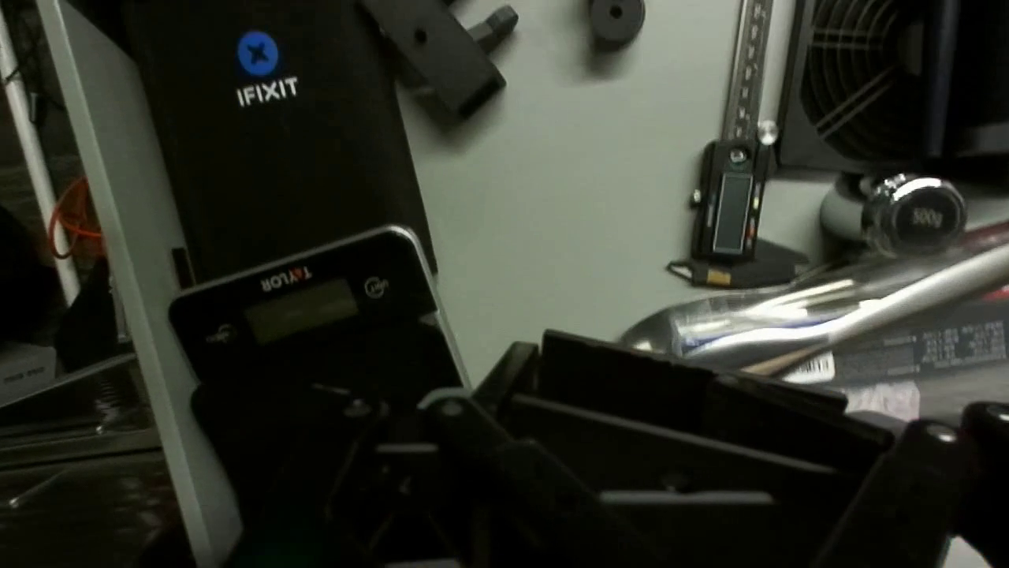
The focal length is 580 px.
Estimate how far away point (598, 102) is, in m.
0.316
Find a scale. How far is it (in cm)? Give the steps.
Pixel: (324, 320)
Edges: (198, 380), (439, 302)
Size in pixels = √((439 - 198)² + (380 - 302)²) = 253 px
Real size ≈ 14.6 cm
Depth = focal length · real size / size in pixels = 580 · 14.6 / 253 = 33.5 cm
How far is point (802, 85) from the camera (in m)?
0.296
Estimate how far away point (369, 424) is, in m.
0.110
